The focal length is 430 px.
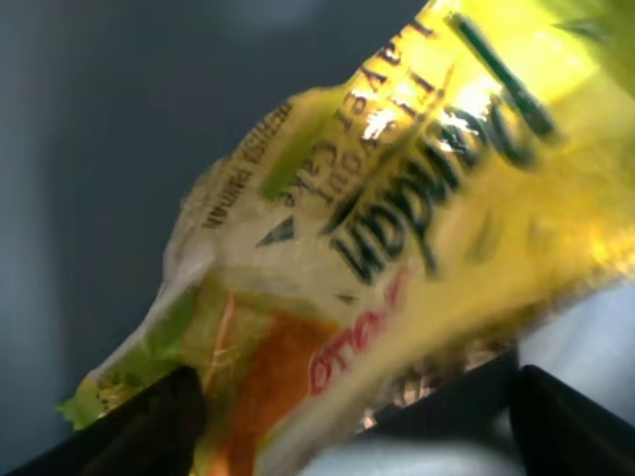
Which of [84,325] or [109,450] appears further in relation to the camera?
[84,325]

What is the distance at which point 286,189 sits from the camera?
0.299ft

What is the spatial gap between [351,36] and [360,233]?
0.042 metres

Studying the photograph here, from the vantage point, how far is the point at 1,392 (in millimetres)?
106

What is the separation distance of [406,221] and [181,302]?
51mm

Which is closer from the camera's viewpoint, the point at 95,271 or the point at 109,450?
the point at 109,450

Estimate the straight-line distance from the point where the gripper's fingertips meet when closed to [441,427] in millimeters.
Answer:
25

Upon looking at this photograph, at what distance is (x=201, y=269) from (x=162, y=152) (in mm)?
27

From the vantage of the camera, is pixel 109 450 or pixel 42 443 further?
pixel 42 443

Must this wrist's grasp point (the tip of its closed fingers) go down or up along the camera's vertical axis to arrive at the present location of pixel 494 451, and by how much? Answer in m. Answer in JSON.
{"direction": "down", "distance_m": 0.017}

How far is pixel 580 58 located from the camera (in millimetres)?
85

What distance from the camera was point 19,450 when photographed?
108 mm

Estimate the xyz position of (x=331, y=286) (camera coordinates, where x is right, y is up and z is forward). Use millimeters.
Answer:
(3, -10, 87)

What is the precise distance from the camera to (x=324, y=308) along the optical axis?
87 millimetres

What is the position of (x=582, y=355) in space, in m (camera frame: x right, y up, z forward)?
(0.062, -0.027, 0.095)

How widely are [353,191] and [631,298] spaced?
0.069m

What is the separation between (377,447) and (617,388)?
5.8 centimetres

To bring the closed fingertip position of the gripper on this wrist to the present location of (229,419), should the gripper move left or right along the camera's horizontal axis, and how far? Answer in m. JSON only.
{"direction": "left", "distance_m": 0.026}

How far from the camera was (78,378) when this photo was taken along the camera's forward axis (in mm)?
105

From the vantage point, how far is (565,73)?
0.085 metres

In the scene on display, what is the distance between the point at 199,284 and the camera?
93 millimetres

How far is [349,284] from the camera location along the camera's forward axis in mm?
87

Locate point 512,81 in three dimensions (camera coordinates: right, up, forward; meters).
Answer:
(0.040, 0.032, 0.085)

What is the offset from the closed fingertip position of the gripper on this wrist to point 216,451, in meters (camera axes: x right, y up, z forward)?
(-0.029, -0.013, 0.000)

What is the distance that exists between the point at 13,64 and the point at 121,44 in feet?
0.078
